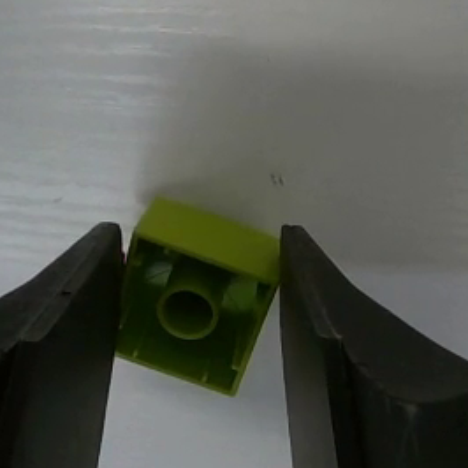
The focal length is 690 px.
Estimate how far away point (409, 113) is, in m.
0.150
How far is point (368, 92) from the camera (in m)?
0.150
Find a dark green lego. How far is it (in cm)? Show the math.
Pixel: (201, 271)
Endpoints: (166, 371), (220, 217)
Span in pixels = sqrt((220 - 166)**2 + (371 - 217)**2) = 163 px
Physical span ~ 3.6 cm
Depth = focal length * physical span / span in pixels = 690 * 3.6 / 163 = 15.2 cm
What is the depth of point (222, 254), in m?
0.148
